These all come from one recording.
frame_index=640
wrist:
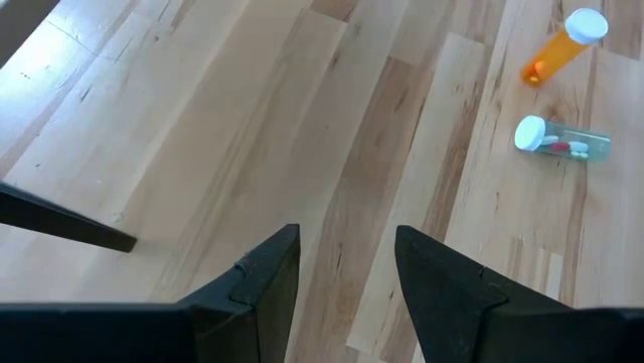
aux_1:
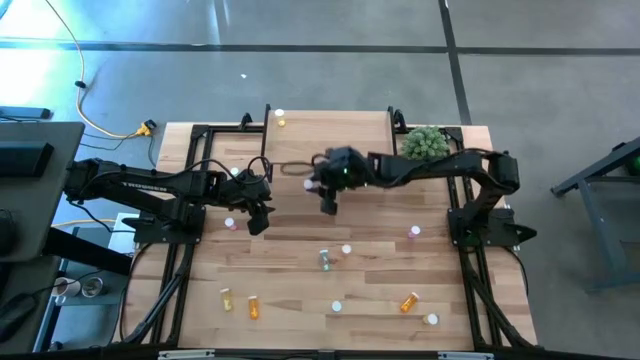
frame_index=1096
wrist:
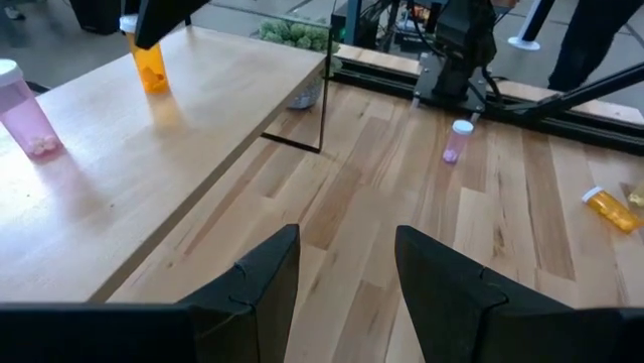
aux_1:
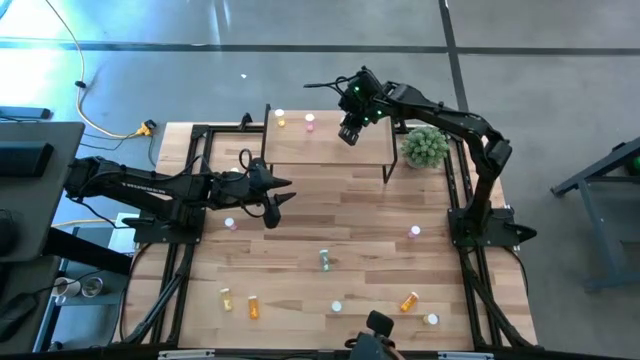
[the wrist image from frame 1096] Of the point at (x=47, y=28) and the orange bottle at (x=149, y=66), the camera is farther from the point at (x=47, y=28).
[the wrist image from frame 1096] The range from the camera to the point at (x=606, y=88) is 0.480 m.
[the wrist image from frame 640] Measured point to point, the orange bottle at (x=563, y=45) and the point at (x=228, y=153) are 0.265 m apart.
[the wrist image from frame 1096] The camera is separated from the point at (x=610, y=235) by 0.400 m.
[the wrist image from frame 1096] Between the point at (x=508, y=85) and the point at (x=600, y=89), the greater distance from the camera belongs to the point at (x=508, y=85).
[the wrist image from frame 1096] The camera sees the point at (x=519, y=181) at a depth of 0.464 m.
